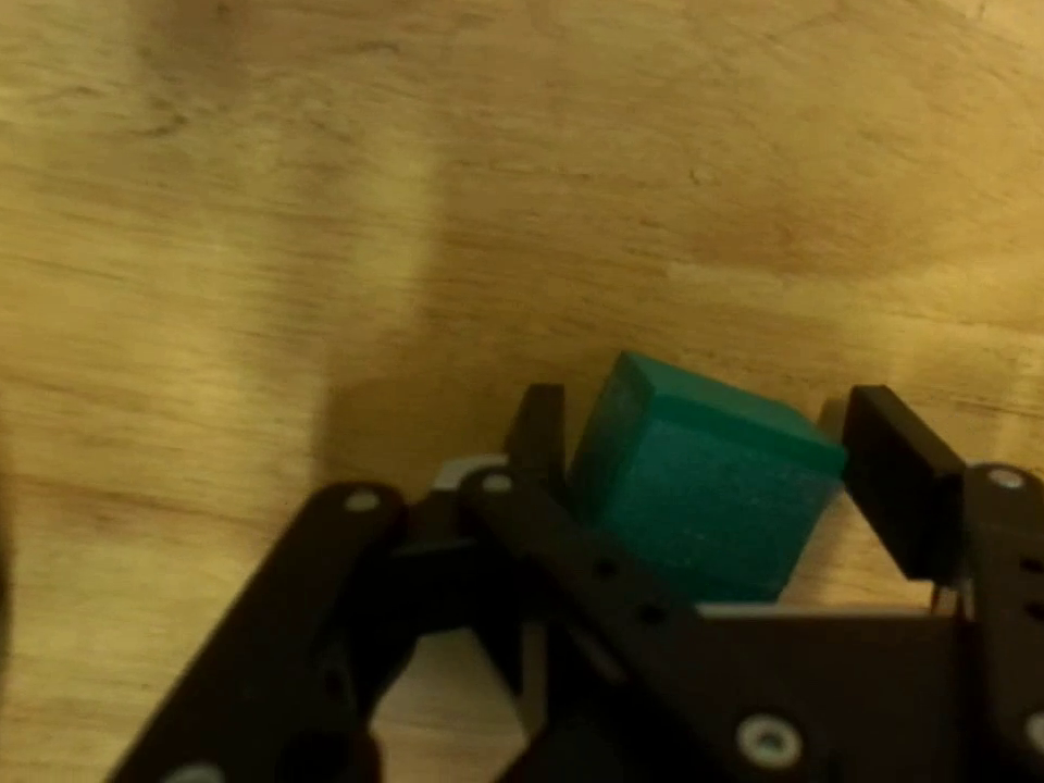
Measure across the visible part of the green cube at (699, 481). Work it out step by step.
Real size ≈ 4.7 cm
Edges: (587, 424), (807, 537)
Size in pixels = √((807 − 587)² + (537 − 424)²) = 247 px
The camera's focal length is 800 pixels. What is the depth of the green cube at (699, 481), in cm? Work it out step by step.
Distance from the camera = focal length × real size / size in pixels = 800 × 4.7 / 247 = 15.2 cm
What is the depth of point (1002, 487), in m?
0.122
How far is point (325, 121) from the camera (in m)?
0.150
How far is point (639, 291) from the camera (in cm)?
16.4
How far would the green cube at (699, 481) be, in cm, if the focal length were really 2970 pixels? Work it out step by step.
Distance from the camera = focal length × real size / size in pixels = 2970 × 4.7 / 247 = 56.5 cm
